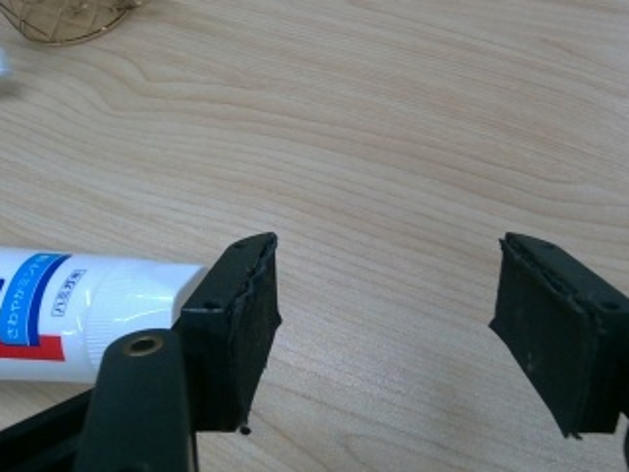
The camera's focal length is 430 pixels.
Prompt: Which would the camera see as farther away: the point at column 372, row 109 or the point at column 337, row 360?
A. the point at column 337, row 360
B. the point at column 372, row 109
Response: B

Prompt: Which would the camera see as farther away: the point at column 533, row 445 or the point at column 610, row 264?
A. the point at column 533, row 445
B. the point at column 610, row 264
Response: B

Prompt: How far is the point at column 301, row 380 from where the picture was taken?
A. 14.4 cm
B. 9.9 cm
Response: A

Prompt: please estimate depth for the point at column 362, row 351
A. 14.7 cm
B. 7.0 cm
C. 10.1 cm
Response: A

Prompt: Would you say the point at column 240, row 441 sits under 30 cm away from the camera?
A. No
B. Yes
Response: B

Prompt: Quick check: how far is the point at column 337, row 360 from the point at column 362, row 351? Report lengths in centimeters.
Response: 0.9 cm

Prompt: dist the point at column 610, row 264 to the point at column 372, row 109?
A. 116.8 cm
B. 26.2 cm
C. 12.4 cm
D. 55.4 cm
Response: C

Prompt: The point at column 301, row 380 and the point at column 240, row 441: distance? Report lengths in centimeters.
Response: 2.6 cm

